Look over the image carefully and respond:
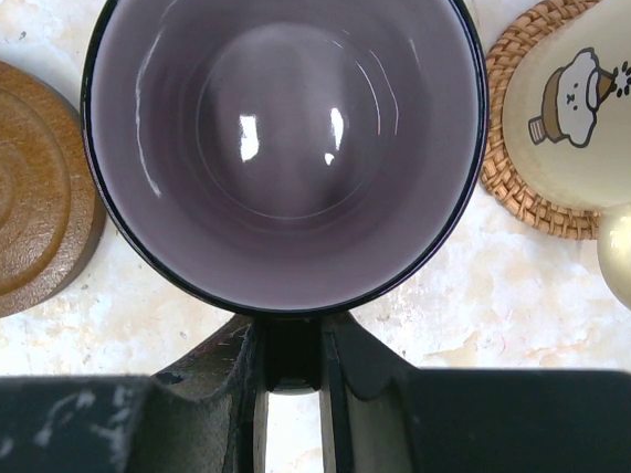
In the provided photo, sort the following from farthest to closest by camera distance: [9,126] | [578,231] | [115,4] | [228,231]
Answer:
[578,231] > [9,126] > [228,231] > [115,4]

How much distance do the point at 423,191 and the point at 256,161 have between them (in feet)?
0.167

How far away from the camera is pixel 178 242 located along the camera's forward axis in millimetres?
101

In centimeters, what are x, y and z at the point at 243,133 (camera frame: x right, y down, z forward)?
(-2.1, -3.0, 12.7)

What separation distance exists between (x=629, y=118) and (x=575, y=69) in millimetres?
28

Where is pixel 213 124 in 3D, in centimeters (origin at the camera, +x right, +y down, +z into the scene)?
(-2.9, -3.2, 12.5)

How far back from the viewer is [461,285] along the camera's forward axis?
19.8 cm

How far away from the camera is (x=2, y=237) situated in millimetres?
176

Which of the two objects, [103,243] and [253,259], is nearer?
[253,259]

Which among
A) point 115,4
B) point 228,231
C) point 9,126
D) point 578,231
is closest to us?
point 115,4

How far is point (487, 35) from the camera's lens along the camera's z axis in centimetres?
18.9

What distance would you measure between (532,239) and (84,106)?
18.5cm

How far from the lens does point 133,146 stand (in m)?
0.100

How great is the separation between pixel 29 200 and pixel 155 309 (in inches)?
2.70

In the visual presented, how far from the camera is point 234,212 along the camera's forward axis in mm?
125

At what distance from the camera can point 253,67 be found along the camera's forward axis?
0.123 meters

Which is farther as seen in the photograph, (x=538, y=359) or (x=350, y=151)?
(x=538, y=359)

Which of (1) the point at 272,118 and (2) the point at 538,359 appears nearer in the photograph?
(1) the point at 272,118

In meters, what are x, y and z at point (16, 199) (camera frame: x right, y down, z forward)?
(-0.124, -0.015, 0.176)

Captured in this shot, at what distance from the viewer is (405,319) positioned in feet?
0.651

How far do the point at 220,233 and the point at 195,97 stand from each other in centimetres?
3.9

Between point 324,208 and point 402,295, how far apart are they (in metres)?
0.085

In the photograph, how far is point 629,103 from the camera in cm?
11.8
